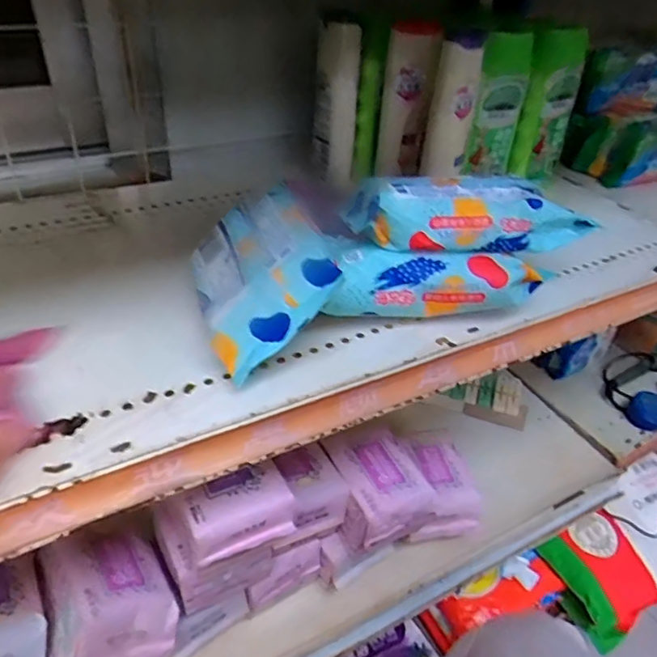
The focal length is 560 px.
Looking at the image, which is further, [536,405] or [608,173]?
[536,405]

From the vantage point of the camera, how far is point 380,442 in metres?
0.547

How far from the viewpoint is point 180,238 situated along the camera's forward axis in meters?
0.557

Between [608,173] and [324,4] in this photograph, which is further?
[608,173]

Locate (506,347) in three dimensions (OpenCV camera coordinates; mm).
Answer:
(135, 14, 426)

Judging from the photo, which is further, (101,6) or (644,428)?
(644,428)

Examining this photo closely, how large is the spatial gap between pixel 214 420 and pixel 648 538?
87.8 cm

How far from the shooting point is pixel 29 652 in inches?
15.87

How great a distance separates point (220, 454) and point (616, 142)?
594 mm

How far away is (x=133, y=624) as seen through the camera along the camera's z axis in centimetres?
41.8

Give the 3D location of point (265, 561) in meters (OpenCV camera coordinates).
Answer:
(-0.051, 0.191, 0.459)

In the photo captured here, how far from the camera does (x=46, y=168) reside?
21.92 inches

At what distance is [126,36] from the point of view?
0.527m

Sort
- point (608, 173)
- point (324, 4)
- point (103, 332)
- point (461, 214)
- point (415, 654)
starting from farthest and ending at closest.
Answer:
point (415, 654) → point (608, 173) → point (324, 4) → point (103, 332) → point (461, 214)

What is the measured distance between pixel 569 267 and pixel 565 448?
32.9 centimetres

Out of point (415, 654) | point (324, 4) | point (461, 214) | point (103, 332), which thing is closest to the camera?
point (461, 214)

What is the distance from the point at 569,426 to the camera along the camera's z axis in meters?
0.766

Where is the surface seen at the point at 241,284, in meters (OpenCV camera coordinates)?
(-0.054, -0.028, 0.351)

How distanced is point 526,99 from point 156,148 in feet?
1.272

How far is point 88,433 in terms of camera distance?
1.031 ft

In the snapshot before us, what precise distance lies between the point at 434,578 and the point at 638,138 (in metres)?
0.542

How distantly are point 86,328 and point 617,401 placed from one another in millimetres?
712

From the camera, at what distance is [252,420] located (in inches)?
13.08
